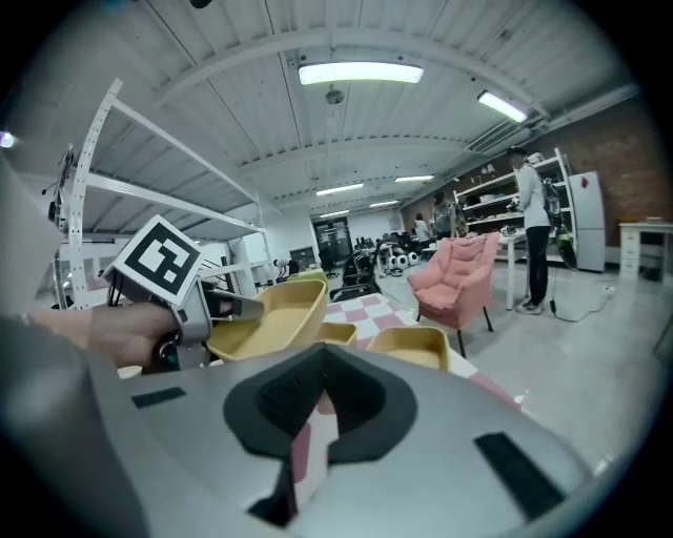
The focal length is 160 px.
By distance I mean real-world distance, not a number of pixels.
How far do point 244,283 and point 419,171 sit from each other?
221.58 inches

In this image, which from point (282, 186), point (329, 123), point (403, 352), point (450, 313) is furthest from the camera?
point (282, 186)

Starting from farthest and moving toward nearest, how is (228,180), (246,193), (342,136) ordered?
(342,136), (246,193), (228,180)

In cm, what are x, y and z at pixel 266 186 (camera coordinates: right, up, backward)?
(-152.2, 211.4, -364.1)

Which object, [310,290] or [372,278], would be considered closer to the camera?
[310,290]

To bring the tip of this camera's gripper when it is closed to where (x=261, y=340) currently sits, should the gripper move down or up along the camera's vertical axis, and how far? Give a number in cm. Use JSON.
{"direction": "down", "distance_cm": 4.6}

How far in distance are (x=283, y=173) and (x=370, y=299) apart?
3.707m

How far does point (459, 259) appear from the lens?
131.7cm

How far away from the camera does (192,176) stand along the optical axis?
1.008 meters

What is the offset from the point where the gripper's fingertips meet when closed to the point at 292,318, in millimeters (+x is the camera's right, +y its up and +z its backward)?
(-48, -28, -145)

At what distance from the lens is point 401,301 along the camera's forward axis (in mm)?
2427

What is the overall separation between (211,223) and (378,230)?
527.5cm

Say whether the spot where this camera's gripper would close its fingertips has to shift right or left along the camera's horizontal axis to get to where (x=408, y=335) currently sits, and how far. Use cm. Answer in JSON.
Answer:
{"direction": "right", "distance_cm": 15.4}

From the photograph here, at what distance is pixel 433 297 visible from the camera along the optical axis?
117.6 centimetres

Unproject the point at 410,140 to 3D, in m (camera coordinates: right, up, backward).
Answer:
(1.719, 2.650, -2.503)

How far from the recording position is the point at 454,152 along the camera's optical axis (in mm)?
2898

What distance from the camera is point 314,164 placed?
10.301ft

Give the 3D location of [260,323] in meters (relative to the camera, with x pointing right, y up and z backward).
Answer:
(-0.106, -0.086, -0.238)

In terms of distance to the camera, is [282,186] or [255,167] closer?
[255,167]

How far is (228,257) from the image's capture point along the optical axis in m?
2.107

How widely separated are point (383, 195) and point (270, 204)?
12.450 feet

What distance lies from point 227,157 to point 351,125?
2138mm

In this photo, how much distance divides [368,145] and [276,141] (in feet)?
5.555

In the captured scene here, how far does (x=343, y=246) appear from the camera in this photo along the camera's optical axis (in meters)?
5.514

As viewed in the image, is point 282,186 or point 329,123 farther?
point 282,186

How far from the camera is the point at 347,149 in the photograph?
8.328 ft

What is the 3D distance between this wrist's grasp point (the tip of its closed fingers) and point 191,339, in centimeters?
11.6
